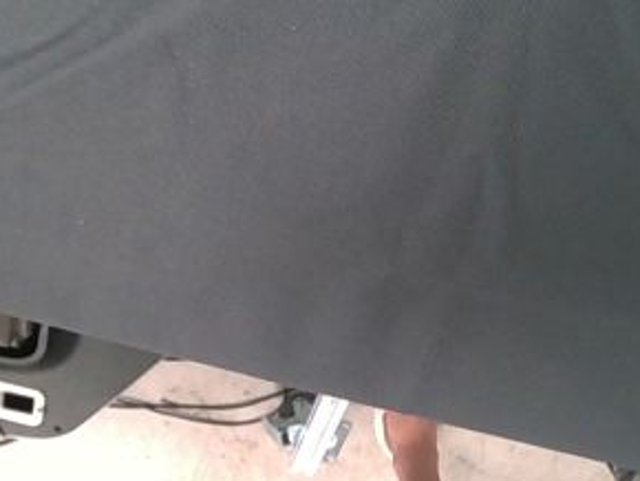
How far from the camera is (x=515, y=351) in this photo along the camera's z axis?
25.4 centimetres

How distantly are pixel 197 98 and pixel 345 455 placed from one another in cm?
124.7

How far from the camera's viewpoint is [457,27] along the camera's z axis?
8.19 inches

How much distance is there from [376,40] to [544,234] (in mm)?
71

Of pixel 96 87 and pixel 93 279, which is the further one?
pixel 93 279

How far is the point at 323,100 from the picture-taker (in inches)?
8.56

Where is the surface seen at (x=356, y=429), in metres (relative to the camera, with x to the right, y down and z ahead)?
(0.058, 0.306, 1.370)

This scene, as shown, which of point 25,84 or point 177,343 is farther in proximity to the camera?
point 177,343

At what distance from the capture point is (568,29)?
0.682 ft

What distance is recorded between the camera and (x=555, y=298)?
24.5cm

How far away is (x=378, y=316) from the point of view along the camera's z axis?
0.248 m

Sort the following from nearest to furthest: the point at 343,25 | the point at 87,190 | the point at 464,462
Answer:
the point at 343,25
the point at 87,190
the point at 464,462

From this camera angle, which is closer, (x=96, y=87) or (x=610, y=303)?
(x=96, y=87)

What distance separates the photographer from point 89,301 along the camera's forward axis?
0.808 feet

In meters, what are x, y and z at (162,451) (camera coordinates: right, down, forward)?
(-0.265, 0.354, 1.397)

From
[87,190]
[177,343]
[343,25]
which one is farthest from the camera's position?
[177,343]

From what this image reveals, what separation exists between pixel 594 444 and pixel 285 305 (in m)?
0.109

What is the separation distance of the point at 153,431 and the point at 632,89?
1260 mm

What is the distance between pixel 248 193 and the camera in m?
0.230

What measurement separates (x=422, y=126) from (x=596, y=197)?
51 mm

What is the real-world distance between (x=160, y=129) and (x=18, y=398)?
77.8 cm

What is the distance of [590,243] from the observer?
0.775 ft

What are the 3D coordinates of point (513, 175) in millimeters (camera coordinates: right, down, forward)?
(50, -17, 227)
